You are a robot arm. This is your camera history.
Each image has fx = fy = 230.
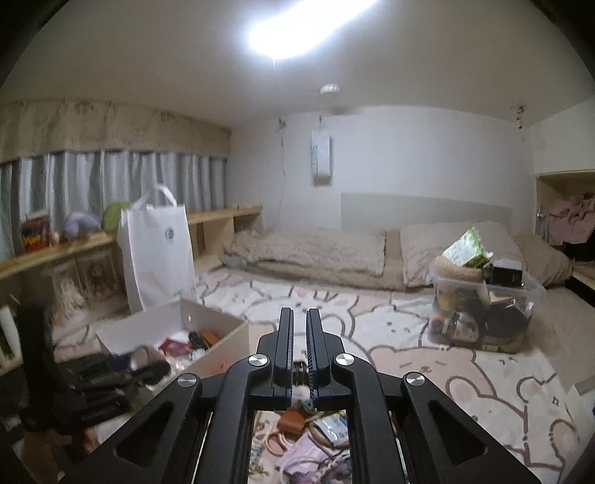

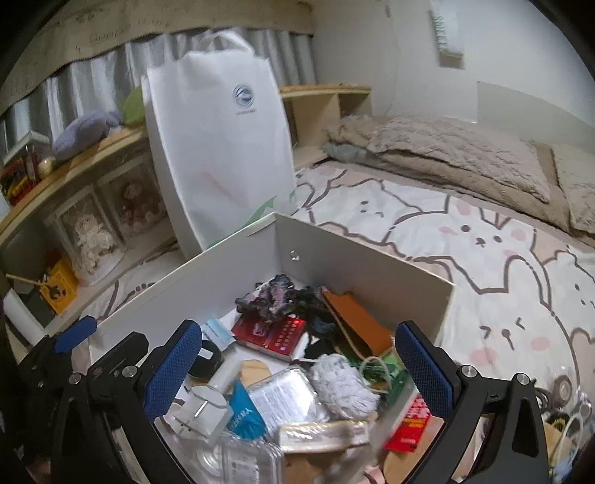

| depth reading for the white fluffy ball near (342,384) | 19.0 centimetres. |
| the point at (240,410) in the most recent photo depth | 17.8 centimetres. |
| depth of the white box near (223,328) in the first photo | 57.2 centimetres. |
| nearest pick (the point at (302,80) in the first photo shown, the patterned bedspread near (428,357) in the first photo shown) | The patterned bedspread near (428,357) in the first photo shown. |
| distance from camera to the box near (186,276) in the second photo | 25.3 centimetres. |
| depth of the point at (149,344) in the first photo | 51.0 centimetres. |
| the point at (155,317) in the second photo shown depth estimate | 23.2 centimetres. |
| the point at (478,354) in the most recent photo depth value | 21.5 centimetres. |
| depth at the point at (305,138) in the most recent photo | 97.7 centimetres. |
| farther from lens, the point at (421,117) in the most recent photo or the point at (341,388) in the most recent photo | The point at (421,117) in the most recent photo. |
